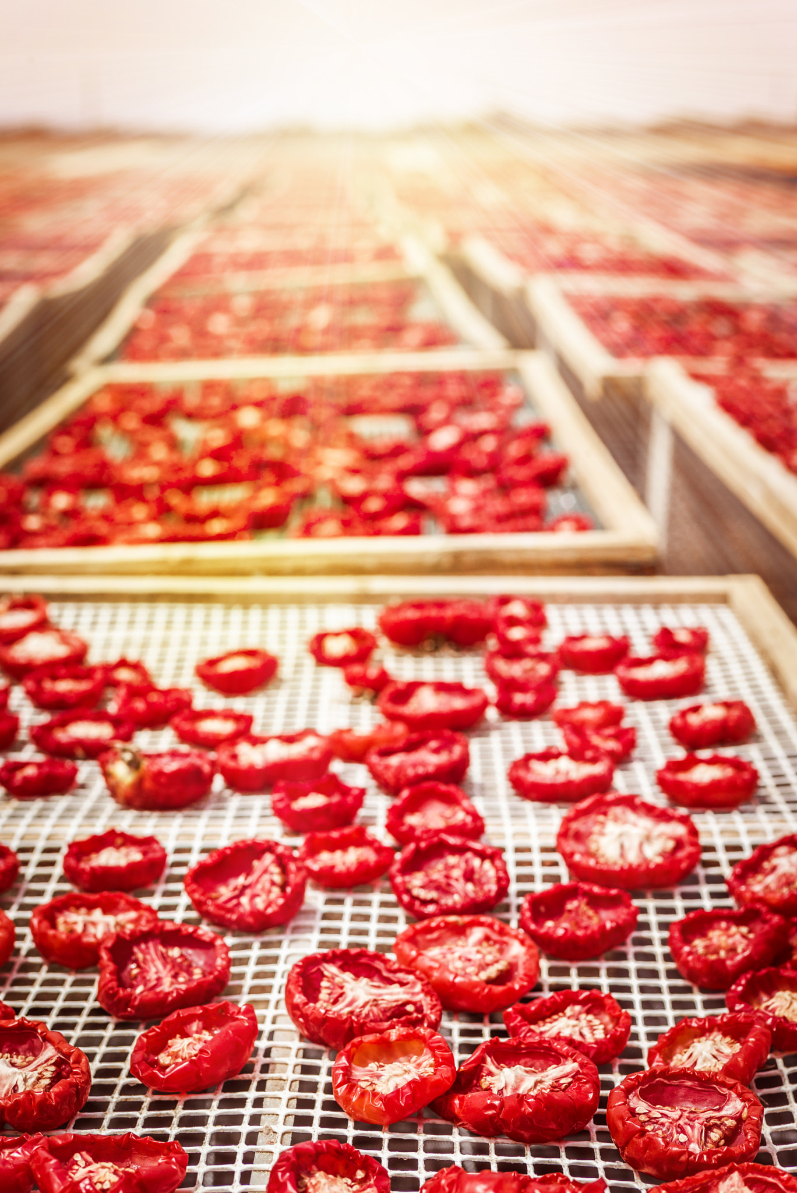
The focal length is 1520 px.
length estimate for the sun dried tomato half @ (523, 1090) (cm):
4.8
